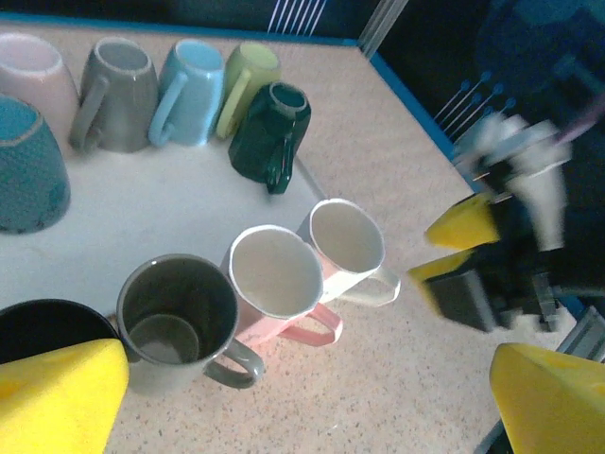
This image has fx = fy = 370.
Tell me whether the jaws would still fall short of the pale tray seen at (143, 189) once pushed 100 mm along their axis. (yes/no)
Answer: Yes.
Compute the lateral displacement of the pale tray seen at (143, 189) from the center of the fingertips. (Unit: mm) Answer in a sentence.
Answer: The off-center distance of the pale tray seen at (143, 189) from the gripper centerline is 184 mm to the left.
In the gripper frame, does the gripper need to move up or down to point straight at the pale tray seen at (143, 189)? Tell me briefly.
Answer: You'd move down.
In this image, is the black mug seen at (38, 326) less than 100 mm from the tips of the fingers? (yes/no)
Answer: No.
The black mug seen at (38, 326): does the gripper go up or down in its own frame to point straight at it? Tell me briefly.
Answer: Go down.
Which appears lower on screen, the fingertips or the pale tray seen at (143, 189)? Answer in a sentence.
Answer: The fingertips are lower in the image.
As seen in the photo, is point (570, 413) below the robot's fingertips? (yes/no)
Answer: Yes.
